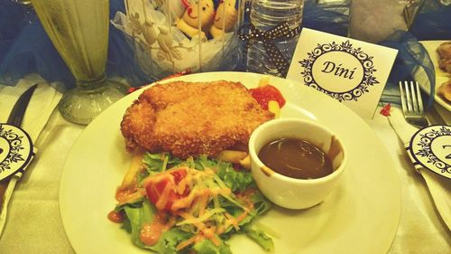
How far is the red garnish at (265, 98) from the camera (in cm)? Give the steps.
Endpoints: (249, 89), (285, 103)
Physical size ~ 4.1 cm
Size in the image = sqrt((285 - 249)**2 + (103 - 89)**2) = 39 px
Focal length ~ 290 px
Depth = focal length * physical size / size in the image = 290 * 4.1 / 39 = 30.5 cm
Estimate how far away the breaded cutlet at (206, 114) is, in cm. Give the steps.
Endpoints: (121, 120), (274, 116)
Physical size ~ 13.6 cm
Size in the image = sqrt((274 - 121)**2 + (120 - 116)**2) = 153 px
Depth = focal length * physical size / size in the image = 290 * 13.6 / 153 = 25.8 cm
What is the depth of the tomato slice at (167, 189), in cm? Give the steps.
Endpoints: (144, 188), (190, 188)
Physical size ~ 3.5 cm
Size in the image = 190 - 144 = 46 px
Depth = focal length * physical size / size in the image = 290 * 3.5 / 46 = 22.1 cm
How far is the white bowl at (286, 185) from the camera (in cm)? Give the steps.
Endpoints: (250, 164), (346, 164)
Physical size ~ 7.6 cm
Size in the image = 346 - 250 = 96 px
Depth = focal length * physical size / size in the image = 290 * 7.6 / 96 = 23.0 cm
